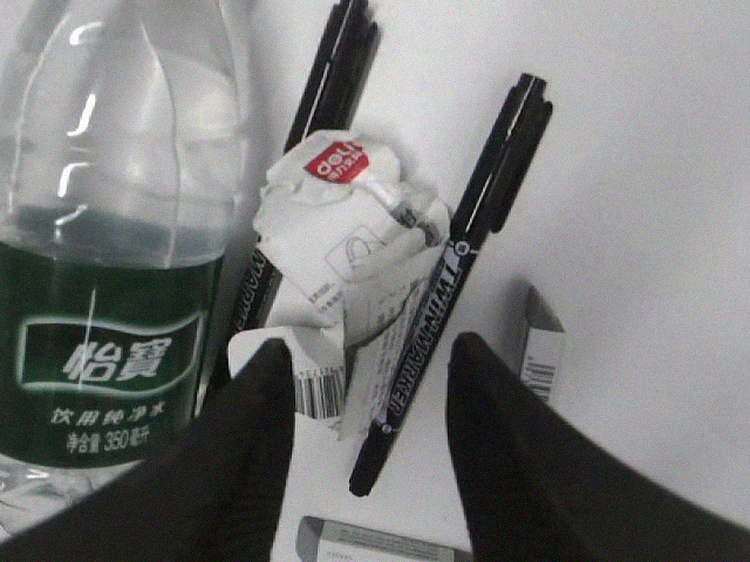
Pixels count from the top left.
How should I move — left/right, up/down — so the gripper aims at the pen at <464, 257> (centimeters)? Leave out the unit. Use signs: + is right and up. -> 2.7, 0.7
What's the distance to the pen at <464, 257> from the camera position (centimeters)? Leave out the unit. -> 16.1
